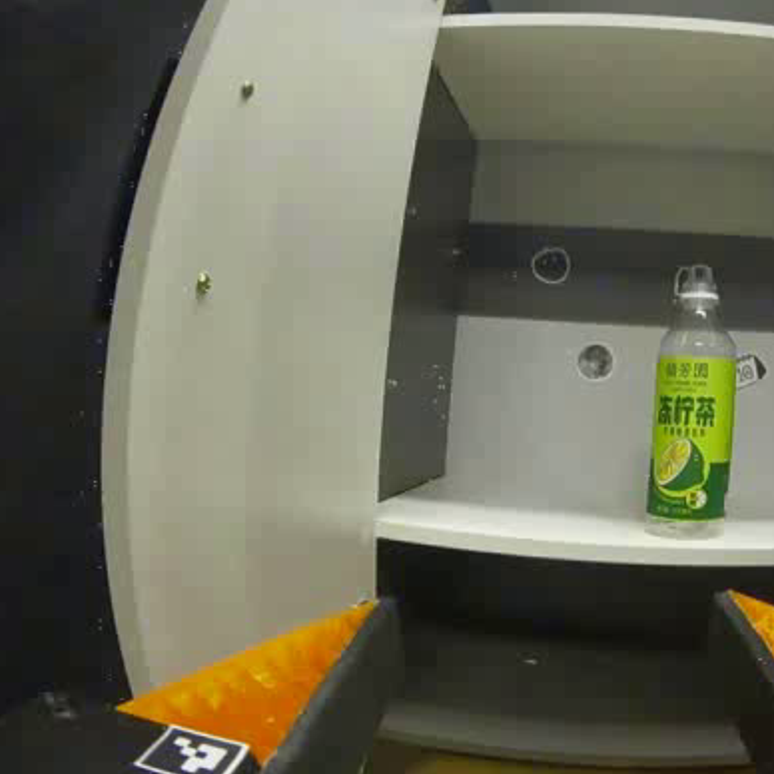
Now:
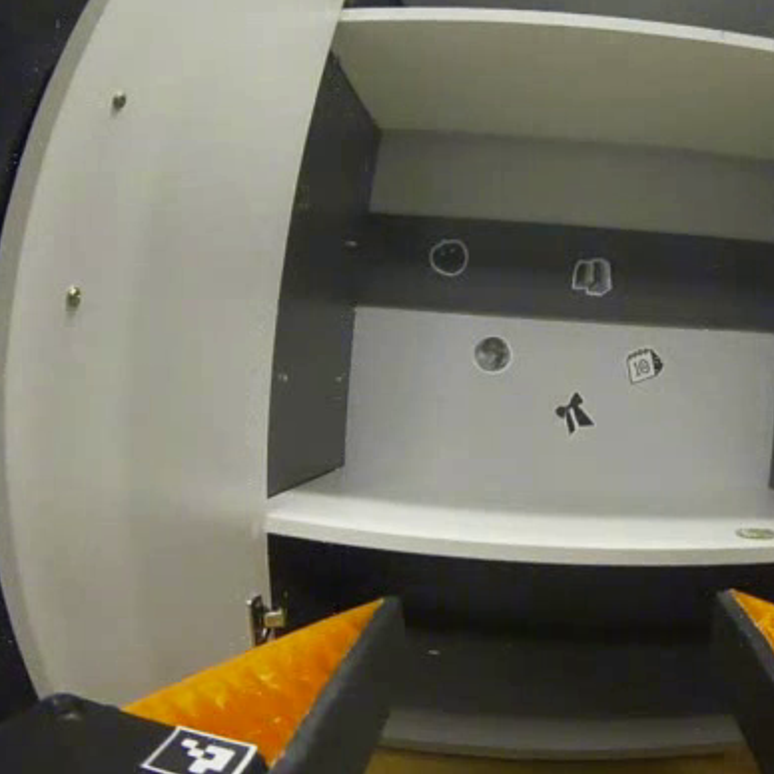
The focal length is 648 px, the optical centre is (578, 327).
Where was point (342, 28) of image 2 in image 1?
[443, 34]
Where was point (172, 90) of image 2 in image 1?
[291, 86]
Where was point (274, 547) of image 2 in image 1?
[382, 551]
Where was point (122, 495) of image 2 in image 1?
[241, 494]
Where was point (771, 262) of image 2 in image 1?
out of view
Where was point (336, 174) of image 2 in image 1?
[437, 182]
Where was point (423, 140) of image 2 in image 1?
[520, 150]
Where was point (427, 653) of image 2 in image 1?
[524, 661]
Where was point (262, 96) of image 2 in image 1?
[374, 97]
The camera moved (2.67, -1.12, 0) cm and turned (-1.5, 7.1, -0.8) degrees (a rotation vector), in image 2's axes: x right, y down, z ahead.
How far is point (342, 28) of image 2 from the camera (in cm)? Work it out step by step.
Same point in image 1: (443, 34)
Lens distortion: too large to triangulate
Depth by eye: about 45.8 cm
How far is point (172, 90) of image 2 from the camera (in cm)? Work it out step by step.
Same point in image 1: (291, 86)
Lens distortion: too large to triangulate
Depth by eye: about 23.3 cm
